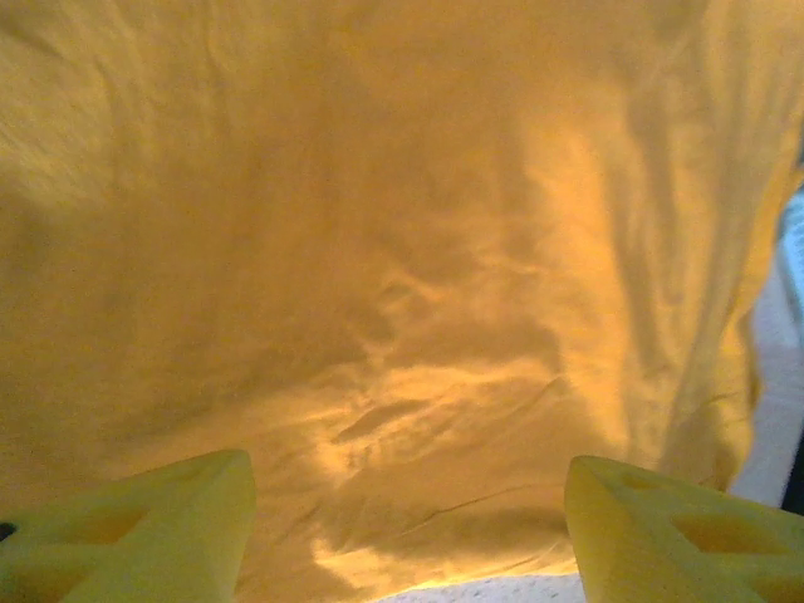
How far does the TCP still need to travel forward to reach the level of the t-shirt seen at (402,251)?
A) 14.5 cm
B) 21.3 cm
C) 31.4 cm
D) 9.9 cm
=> A) 14.5 cm
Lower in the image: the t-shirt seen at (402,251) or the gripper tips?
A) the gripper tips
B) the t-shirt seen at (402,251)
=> A) the gripper tips
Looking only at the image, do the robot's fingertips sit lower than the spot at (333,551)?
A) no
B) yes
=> A) no
